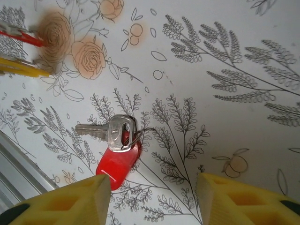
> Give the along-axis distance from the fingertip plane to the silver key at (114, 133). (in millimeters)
Around 39 mm to go.
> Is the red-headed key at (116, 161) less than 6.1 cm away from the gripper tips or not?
yes
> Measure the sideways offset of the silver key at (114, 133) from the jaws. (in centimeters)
That's 2.6 cm left.
